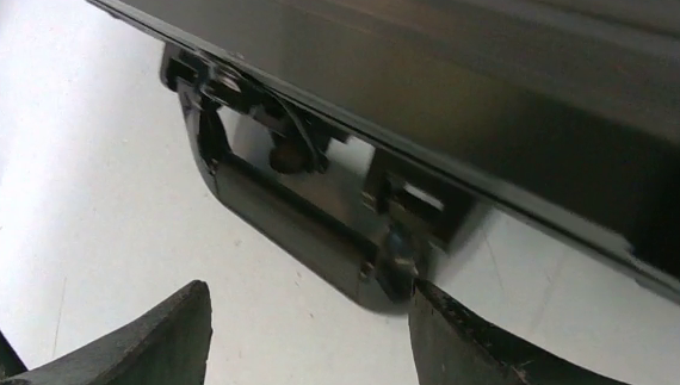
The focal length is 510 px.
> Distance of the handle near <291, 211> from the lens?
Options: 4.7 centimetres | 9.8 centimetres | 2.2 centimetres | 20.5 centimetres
20.5 centimetres
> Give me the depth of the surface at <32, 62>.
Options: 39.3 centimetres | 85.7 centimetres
39.3 centimetres
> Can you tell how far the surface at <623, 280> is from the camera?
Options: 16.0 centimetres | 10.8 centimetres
16.0 centimetres
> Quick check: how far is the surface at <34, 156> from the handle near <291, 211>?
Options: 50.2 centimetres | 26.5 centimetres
26.5 centimetres
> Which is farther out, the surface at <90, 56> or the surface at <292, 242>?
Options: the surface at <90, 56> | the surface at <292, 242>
the surface at <90, 56>
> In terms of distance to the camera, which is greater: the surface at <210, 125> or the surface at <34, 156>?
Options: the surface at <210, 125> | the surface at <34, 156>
the surface at <34, 156>
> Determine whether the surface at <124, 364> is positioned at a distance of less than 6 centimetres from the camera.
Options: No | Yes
No
